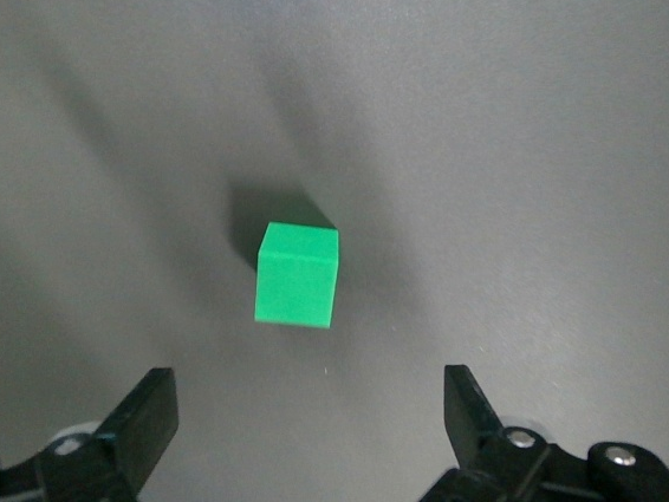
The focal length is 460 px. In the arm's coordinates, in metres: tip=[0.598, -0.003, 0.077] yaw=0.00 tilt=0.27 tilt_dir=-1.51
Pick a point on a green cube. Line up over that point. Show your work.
Green cube: pixel (298, 273)
Going straight down, the gripper lands at: (315, 323)
Offset right in the image ≈ -0.006 m
Offset up in the image ≈ 0.025 m
Image right, in the arm's axes = (cos(yaw), sin(yaw)) = (cos(0.00), sin(0.00)) = (1.000, 0.000)
Image up, in the arm's axes = (-sin(yaw), cos(yaw)) = (0.000, 1.000)
Move = offset right * image right + offset up * image up = -0.006 * (1.000, 0.000) + 0.025 * (0.000, 1.000) = (-0.006, 0.025) m
Target = tip + move = (0.598, -0.003) + (-0.006, 0.025) = (0.592, 0.022) m
Distance to move = sqrt((-0.006)^2 + 0.025^2) = 0.026 m
Lined up before moving (within 0.02 m)? 0.026 >= 0.02, so no
